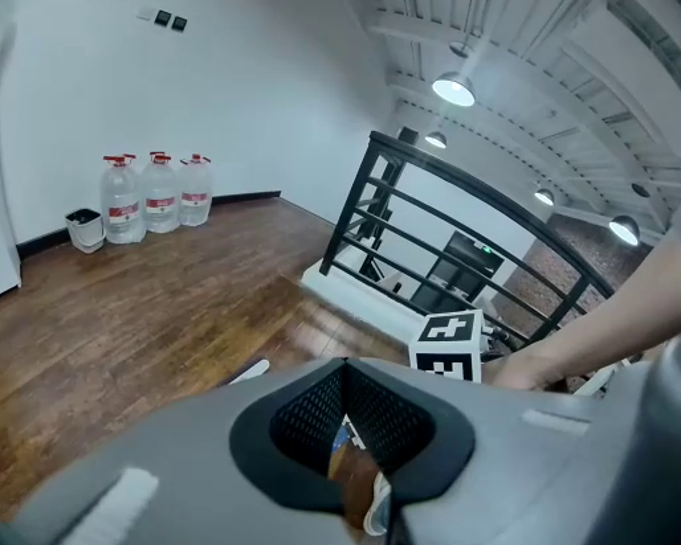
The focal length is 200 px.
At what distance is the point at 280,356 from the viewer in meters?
0.824

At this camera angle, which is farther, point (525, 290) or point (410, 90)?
point (525, 290)

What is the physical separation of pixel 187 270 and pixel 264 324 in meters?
0.566

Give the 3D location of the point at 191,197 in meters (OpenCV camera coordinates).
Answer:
(-1.112, -0.549, 1.232)

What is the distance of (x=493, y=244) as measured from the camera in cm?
85.4

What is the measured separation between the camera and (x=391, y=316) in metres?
1.205

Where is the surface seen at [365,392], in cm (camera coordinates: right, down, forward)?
(1.2, 6.0, 9.2)

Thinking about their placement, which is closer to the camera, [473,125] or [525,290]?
[473,125]

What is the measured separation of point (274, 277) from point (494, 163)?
6.468 meters

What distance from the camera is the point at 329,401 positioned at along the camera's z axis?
93 millimetres

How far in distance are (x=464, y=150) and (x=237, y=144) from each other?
227.92 inches

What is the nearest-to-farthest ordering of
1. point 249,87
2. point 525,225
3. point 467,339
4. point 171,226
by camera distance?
1. point 467,339
2. point 525,225
3. point 171,226
4. point 249,87

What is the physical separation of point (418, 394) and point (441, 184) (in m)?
6.087

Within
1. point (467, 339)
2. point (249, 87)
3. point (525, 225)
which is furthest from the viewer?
point (249, 87)

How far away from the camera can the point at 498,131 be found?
2.918 m

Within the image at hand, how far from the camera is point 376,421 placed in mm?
83

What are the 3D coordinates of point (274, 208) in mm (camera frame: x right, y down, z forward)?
(-777, -759, 2234)

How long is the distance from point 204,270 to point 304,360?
767 mm

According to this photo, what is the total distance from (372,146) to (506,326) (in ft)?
4.188

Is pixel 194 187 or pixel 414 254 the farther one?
pixel 414 254

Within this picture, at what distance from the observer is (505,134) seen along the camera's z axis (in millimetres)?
2885

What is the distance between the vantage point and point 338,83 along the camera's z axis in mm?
2269

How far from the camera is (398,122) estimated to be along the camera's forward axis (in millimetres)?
4849
